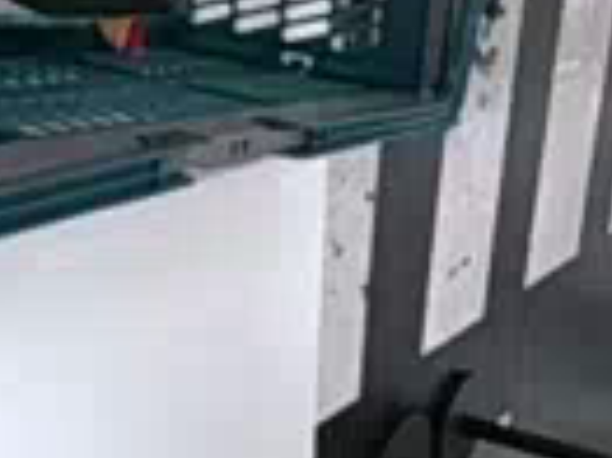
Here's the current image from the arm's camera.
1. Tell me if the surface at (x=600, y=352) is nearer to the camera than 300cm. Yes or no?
no
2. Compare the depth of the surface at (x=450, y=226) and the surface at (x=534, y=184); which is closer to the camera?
surface at (x=450, y=226)
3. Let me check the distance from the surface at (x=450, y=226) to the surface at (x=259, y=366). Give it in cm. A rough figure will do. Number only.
212
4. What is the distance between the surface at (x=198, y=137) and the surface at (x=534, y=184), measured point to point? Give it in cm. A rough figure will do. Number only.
298
